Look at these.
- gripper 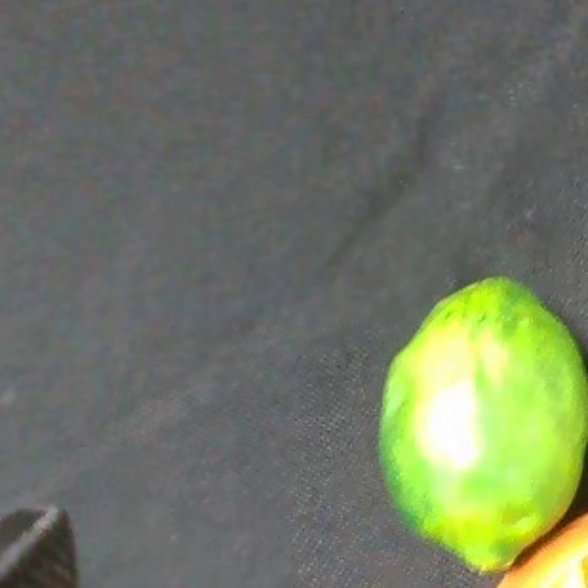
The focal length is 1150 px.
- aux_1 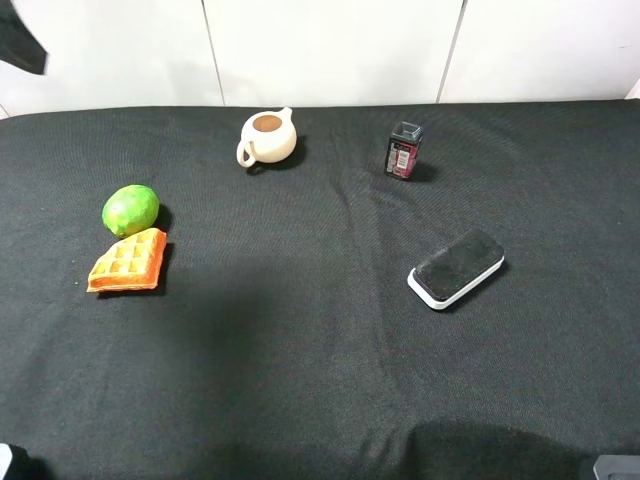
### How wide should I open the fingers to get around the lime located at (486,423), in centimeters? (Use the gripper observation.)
7cm

